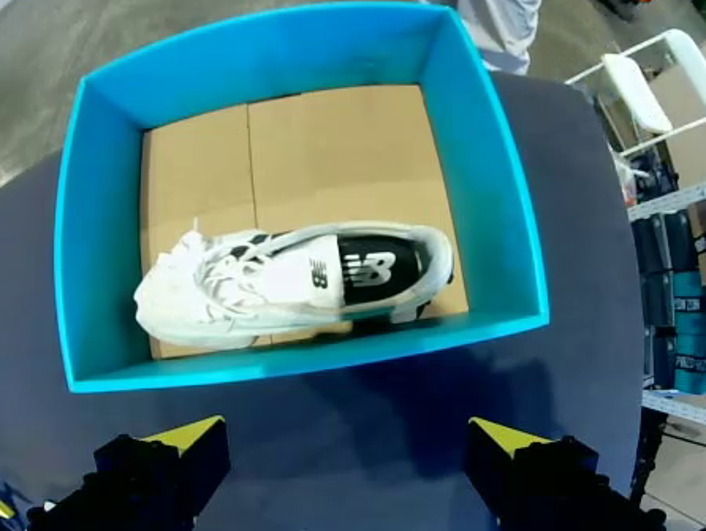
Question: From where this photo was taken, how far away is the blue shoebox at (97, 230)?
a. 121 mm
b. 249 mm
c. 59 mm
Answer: b. 249 mm

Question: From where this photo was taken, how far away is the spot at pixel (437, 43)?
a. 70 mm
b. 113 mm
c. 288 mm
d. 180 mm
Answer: c. 288 mm

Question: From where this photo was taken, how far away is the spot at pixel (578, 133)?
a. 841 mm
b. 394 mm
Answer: b. 394 mm

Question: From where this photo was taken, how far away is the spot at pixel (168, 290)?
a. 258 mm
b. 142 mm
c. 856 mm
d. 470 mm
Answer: a. 258 mm

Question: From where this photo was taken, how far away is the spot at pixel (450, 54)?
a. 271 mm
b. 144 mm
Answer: a. 271 mm

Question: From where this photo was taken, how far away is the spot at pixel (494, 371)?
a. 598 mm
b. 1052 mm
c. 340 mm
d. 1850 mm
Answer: c. 340 mm

